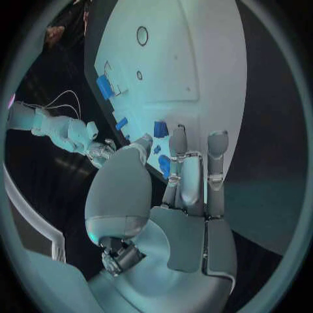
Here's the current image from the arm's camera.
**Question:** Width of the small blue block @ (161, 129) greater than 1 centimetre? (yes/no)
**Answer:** yes

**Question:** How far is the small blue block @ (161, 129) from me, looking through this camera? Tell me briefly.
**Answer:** Looking through the camera, the small blue block @ (161, 129) is about 5.8 inches away.

